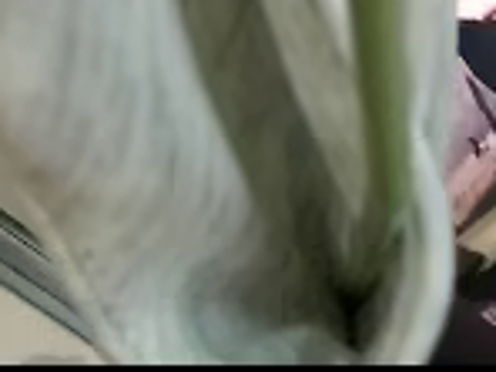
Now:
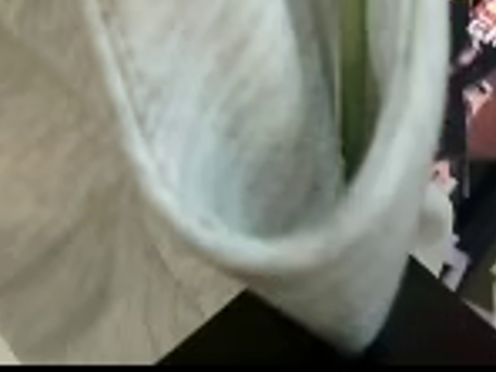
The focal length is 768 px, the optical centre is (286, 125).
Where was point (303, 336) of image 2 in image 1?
on the gripper
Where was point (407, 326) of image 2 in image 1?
on the gripper
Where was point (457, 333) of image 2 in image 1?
on the gripper
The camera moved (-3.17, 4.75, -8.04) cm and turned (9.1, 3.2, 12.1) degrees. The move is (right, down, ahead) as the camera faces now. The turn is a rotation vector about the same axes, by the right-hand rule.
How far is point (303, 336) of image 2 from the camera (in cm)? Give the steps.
Match in image 1: it moves with the camera, so can't triangulate
Depth ≈ 11.1 cm
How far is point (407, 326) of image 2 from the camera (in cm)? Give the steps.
Match in image 1: it moves with the camera, so can't triangulate
Depth ≈ 11.4 cm
